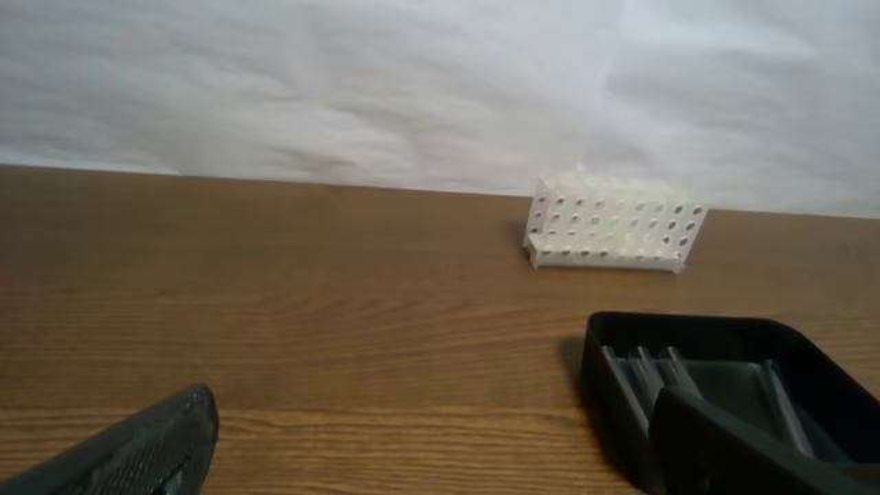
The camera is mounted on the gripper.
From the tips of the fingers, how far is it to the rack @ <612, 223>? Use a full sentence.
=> Measured at the fingertips, my distance to the rack @ <612, 223> is 43.1 centimeters.
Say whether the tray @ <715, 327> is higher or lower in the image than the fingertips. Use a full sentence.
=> In the image, the tray @ <715, 327> appears higher than the fingertips.
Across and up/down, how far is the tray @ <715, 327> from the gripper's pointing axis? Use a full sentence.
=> The in-plane displacement from the gripper axis to the tray @ <715, 327> amounts to 22.7 centimeters to the right and 14.4 centimeters down.
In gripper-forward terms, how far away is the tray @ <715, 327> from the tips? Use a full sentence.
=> The approach-axis offset between the TCP and the tray @ <715, 327> is 23.2 centimeters.
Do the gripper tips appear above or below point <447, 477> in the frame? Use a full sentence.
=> In the frame, the gripper tips are above point <447, 477>.
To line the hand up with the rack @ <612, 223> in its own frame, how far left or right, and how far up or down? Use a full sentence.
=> In gripper coordinates, pointing the fingers straight at the rack @ <612, 223> calls for a shift of 18.3 centimeters to the right and 11.3 centimeters down.
